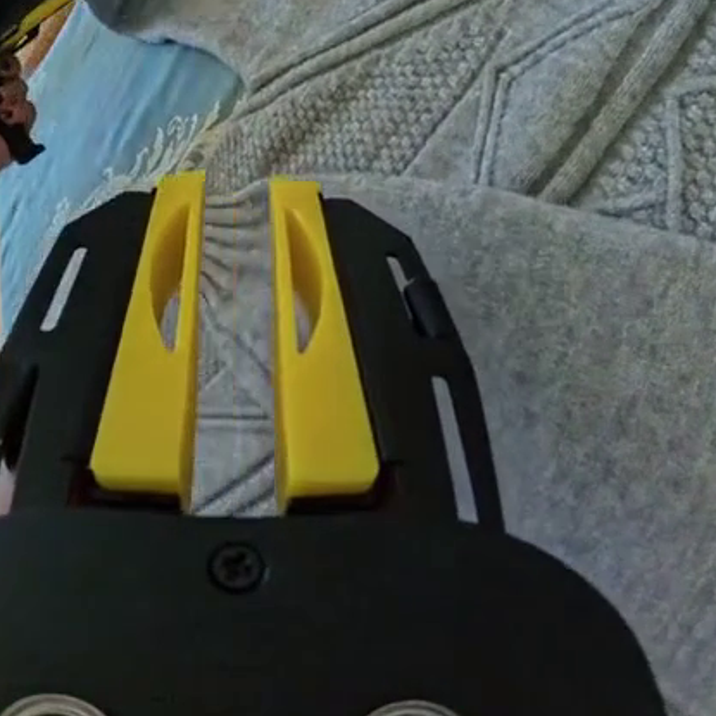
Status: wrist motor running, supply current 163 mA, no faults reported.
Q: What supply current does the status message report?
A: The reported supply current is 163 mA.
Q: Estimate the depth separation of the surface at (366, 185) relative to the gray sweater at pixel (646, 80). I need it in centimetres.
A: roughly 6.2 cm
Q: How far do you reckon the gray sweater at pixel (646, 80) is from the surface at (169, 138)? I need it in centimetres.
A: roughly 30.6 cm
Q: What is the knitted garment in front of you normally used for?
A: It is normally worn on the upper body to keep a person warm.
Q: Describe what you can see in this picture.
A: A black gripper with yellow fingers is held over grey textured knitwear, with a light blue patterned surface at the upper left.
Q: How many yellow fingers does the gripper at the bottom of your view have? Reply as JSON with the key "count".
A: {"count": 2}
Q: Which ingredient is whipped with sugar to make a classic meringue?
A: Egg whites
